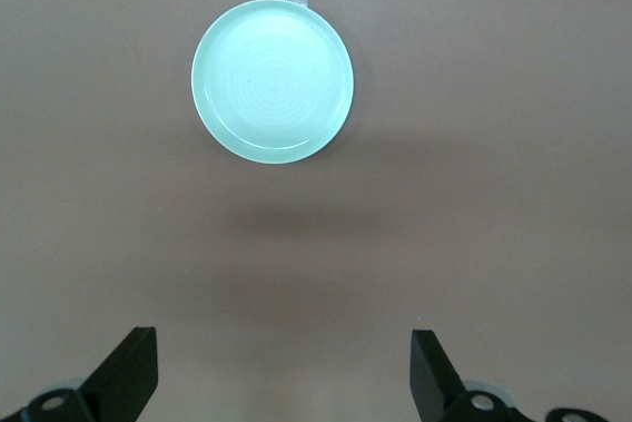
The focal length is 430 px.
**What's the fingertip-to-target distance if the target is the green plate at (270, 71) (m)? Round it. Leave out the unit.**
0.39

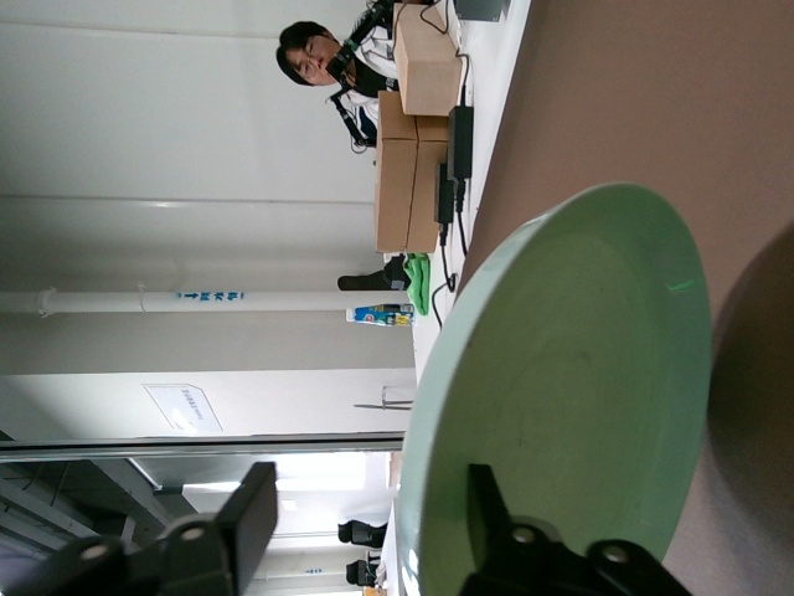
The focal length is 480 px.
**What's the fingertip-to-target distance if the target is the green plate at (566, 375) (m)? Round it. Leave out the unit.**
0.08

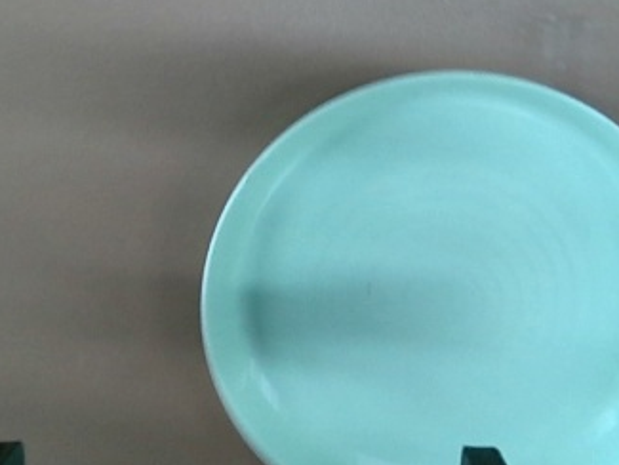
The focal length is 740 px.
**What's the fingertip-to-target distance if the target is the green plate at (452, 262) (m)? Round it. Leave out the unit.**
0.14

